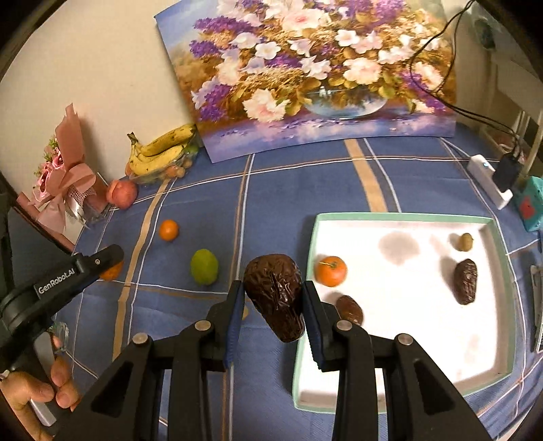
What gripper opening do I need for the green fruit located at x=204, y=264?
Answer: In reality, the green fruit located at x=204, y=264 is 3.8 cm wide.
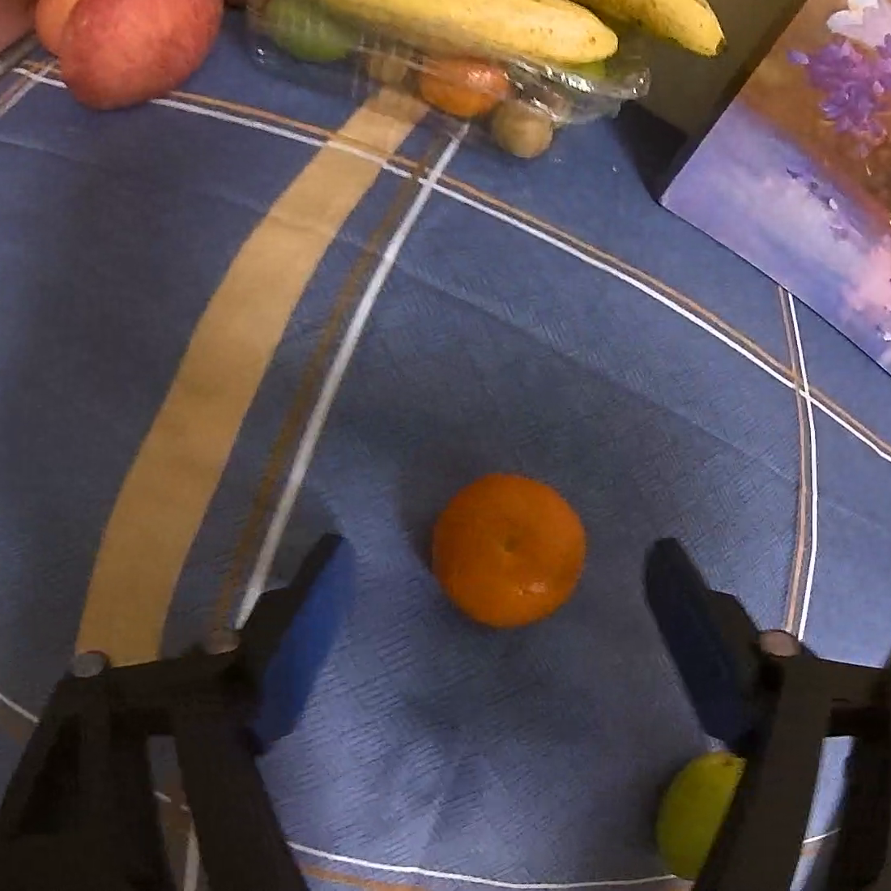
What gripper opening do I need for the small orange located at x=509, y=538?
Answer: In reality, the small orange located at x=509, y=538 is 3.8 cm wide.
